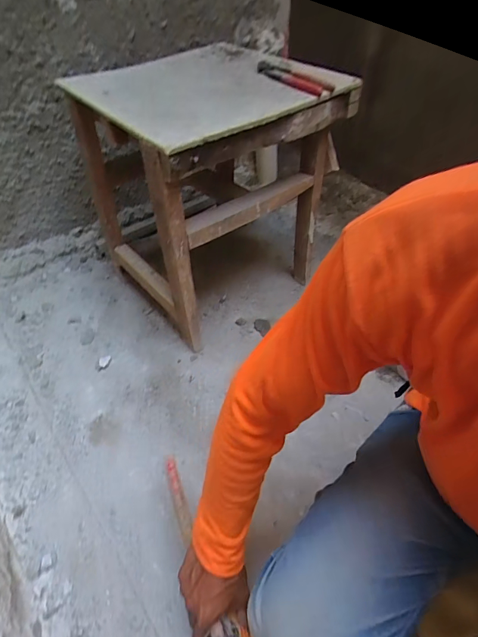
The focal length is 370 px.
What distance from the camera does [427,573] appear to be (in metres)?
0.387

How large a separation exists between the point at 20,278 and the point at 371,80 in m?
1.252

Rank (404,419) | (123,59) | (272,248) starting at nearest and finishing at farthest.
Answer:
(404,419), (123,59), (272,248)

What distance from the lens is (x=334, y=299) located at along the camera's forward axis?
0.284 m

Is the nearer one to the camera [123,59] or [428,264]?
[428,264]

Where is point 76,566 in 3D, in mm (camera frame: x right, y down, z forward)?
(-278, 425, 640)

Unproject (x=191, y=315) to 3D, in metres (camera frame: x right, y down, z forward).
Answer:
(-0.118, -0.008, 0.920)

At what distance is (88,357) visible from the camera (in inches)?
40.53

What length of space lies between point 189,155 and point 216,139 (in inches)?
2.25

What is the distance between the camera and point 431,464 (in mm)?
341

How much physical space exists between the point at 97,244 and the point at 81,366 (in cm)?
52.3

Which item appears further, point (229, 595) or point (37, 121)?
point (37, 121)

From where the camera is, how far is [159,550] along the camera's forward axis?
2.336ft

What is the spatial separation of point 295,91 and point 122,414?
34.32 inches

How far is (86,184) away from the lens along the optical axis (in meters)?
1.226

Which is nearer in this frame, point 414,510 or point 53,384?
point 414,510

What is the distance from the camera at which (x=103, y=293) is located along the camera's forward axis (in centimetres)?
121.6

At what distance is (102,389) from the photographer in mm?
951

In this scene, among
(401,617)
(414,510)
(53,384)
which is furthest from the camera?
(53,384)

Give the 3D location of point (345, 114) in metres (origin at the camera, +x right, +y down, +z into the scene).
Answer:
(0.242, -0.464, 0.850)

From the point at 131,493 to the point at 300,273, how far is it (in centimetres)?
76.8

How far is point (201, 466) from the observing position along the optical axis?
813 millimetres

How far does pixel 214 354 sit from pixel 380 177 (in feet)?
3.655
